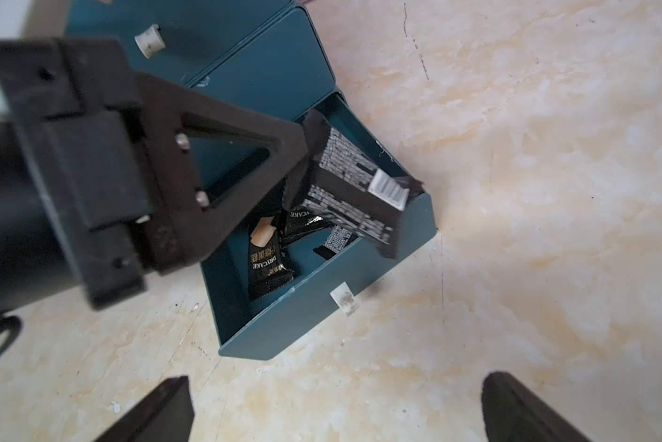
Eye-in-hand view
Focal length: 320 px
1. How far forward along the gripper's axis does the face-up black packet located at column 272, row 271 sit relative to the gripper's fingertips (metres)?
around 0.181 metres
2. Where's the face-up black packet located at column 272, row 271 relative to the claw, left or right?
left
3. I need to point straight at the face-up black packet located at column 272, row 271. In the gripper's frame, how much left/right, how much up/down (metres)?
0.058 metres to the left / 0.083 metres down
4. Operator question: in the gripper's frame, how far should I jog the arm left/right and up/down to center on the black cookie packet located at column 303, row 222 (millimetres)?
30 millimetres to the left / 49 millimetres down
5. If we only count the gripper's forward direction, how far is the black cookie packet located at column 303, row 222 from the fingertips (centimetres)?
around 20.9 centimetres
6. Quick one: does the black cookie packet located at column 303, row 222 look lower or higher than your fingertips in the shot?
higher
